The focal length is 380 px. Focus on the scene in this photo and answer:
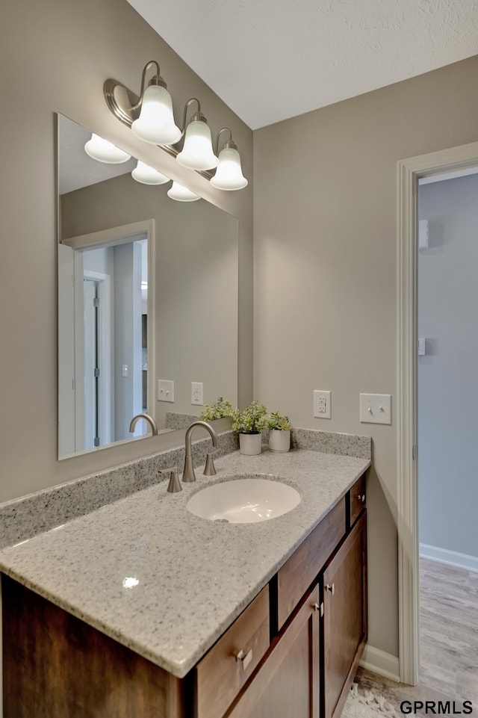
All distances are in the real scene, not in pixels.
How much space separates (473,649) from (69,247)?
230cm

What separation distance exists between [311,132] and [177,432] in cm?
147

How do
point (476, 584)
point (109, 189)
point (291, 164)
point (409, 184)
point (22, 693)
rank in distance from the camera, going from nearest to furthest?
point (22, 693) → point (109, 189) → point (409, 184) → point (291, 164) → point (476, 584)

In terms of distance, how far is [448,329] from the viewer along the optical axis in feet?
8.07

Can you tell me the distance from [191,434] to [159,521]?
19.2 inches

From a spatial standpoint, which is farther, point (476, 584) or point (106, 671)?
point (476, 584)

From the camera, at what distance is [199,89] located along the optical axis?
156 cm

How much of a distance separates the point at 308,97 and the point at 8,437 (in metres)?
1.75

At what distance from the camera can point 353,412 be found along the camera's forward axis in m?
1.66

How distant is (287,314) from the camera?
183 cm

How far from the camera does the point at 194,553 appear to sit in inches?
34.1

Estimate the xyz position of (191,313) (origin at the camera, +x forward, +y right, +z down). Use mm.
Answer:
(1587, -197, -190)

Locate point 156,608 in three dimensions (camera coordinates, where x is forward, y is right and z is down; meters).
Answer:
(0.68, -0.15, 0.45)

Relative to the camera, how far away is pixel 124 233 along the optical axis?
1273mm

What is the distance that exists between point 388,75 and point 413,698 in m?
2.44

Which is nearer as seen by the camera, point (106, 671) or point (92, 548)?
point (106, 671)

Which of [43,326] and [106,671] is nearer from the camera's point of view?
[106,671]

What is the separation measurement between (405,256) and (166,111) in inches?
40.6

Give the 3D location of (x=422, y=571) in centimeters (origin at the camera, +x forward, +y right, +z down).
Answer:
(236, 113, 131)

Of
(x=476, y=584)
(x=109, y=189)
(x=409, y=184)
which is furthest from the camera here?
(x=476, y=584)

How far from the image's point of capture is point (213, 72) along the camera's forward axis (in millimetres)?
1529

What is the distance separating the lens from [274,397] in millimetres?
1876

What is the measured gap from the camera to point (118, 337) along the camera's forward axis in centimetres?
124
